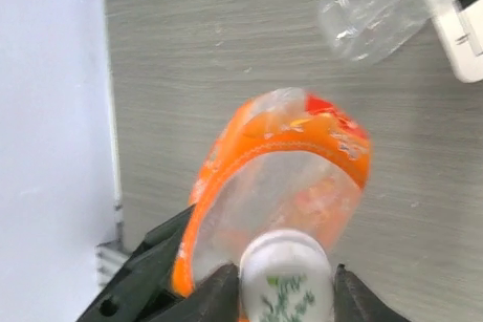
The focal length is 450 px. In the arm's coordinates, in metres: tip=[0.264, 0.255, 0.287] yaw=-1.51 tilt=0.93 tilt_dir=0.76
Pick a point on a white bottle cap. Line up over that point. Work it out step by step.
White bottle cap: at (286, 287)
Where the gripper would land: (284, 278)
Gap right in the picture ≈ 0.010 m
Gap up in the picture ≈ 0.001 m
Picture right, in the arm's axes = (cos(yaw), sin(yaw)) = (cos(-1.51), sin(-1.51)) = (0.061, -0.998)
Picture up, in the arm's axes = (-sin(yaw), cos(yaw)) = (0.998, 0.061)
Move = gap right × picture right + gap up × picture up = 0.010 × (0.061, -0.998) + 0.001 × (0.998, 0.061) = (0.002, -0.010) m
Goal = tip + move = (0.264, 0.255) + (0.002, -0.010) = (0.266, 0.245) m
Length of the move = √(0.002² + (-0.010)²) = 0.010 m
Lined up to begin with (within 0.02 m)? 0.010 < 0.02, so yes
